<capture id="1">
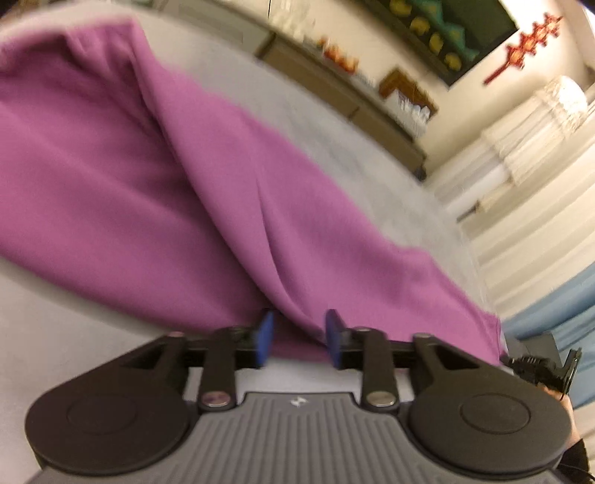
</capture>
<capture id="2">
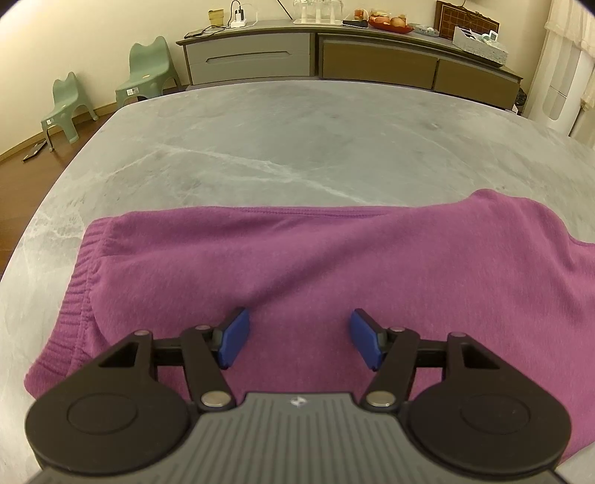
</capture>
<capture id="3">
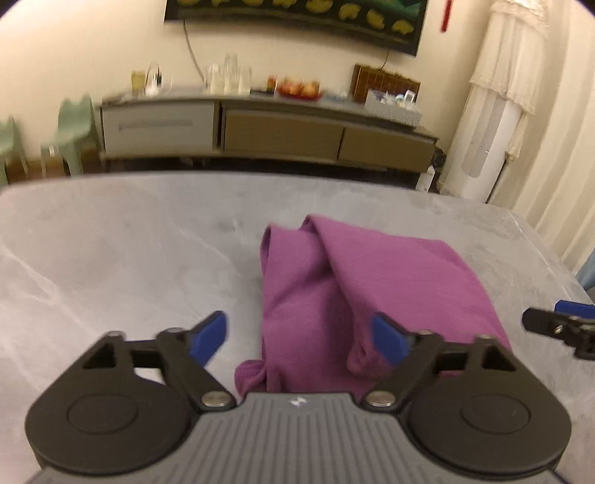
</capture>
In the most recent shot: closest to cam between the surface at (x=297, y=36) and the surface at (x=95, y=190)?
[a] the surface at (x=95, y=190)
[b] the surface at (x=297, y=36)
[a]

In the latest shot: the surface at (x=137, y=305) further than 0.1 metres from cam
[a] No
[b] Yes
[b]

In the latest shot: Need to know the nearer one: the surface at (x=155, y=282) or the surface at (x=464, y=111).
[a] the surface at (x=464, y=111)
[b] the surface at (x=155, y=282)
[b]

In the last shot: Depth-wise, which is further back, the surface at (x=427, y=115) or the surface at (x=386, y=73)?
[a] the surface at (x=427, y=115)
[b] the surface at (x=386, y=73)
[a]

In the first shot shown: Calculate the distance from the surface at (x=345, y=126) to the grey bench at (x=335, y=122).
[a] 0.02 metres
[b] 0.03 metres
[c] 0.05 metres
[b]

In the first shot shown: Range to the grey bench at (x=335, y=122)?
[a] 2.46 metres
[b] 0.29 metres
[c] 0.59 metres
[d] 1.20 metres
[c]

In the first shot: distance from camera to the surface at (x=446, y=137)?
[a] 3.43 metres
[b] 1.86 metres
[b]

